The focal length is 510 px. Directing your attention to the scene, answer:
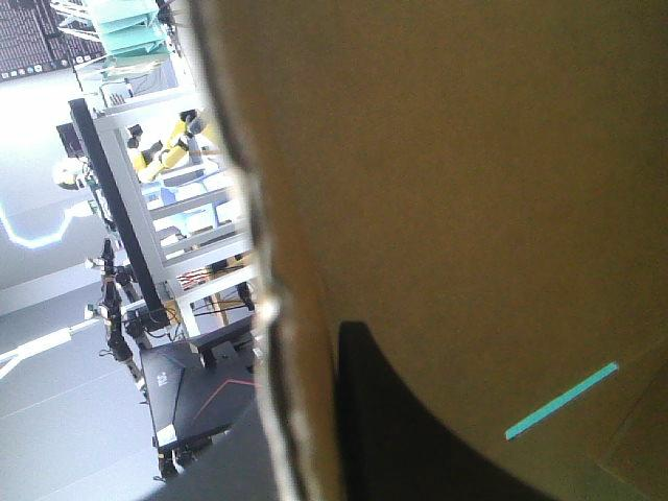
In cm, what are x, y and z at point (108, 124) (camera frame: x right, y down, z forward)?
(-91.1, -41.2, 213.9)

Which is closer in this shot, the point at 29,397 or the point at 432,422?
the point at 432,422

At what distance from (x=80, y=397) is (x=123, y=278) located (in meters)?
1.843

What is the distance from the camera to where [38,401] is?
3.810 meters

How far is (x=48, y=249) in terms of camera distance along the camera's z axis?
14.993 ft

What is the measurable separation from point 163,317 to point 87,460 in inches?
70.09

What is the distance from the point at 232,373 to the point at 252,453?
1.643 meters

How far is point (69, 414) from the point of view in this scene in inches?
144.06

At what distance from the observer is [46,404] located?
3.770m

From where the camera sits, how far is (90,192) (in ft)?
7.911

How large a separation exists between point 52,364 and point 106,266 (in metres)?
1.830

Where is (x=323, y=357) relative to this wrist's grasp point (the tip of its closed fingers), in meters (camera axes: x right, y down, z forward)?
(-0.003, -0.006, -0.021)

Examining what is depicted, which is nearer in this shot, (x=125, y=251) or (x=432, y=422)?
(x=432, y=422)

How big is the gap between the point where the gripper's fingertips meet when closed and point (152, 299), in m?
2.212

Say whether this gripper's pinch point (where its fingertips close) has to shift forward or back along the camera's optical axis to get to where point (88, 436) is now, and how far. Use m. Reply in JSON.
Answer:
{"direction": "forward", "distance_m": 3.367}

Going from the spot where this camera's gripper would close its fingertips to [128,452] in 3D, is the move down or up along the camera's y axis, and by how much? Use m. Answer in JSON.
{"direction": "down", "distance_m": 1.431}

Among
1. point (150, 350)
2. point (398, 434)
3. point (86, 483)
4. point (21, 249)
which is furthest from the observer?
point (21, 249)

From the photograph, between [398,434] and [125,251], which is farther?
[125,251]

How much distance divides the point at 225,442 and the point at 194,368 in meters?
1.741

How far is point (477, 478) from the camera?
2.42 inches

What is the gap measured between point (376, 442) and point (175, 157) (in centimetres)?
479.1

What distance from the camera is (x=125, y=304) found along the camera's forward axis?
2.388m

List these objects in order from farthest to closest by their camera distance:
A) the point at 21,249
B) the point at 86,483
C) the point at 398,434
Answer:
the point at 21,249 → the point at 86,483 → the point at 398,434

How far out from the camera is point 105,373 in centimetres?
395.3

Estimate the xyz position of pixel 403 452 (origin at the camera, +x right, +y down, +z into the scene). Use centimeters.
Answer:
(1.0, 3.0, 6.9)

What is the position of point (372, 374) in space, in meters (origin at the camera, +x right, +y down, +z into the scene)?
(0.007, 0.026, 0.091)

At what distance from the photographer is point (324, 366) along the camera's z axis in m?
0.097
